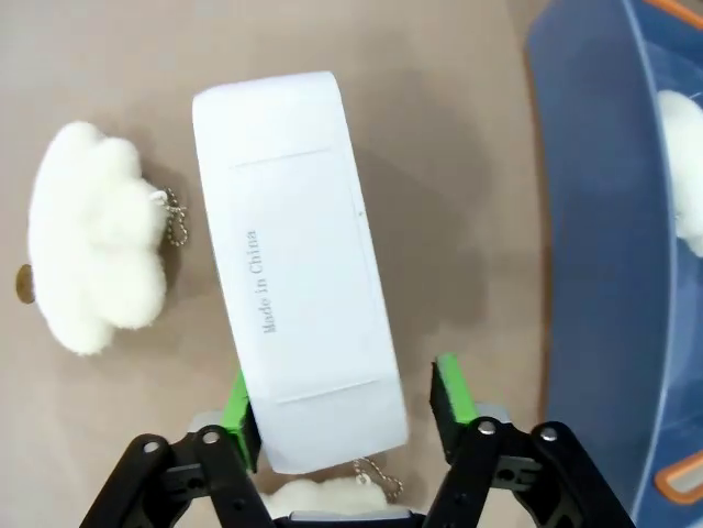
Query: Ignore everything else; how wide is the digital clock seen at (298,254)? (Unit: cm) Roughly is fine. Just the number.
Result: 5
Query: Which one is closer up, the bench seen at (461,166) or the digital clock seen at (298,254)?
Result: digital clock
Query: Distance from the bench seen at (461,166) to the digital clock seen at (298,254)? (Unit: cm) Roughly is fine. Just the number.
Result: 11
